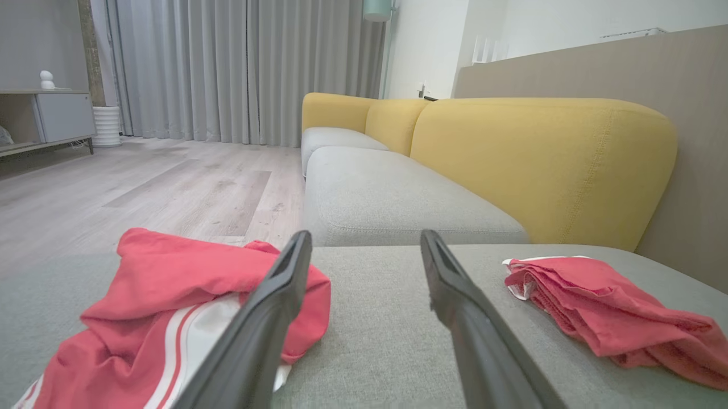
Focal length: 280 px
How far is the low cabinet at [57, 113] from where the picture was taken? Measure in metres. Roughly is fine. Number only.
1.8

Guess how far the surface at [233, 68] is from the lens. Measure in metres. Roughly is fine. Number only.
3.1

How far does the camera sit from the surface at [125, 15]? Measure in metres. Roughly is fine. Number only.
2.6

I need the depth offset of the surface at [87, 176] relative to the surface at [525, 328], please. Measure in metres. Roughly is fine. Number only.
1.4

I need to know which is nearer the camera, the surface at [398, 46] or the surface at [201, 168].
surface at [201, 168]

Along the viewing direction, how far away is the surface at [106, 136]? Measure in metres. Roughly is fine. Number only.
2.4

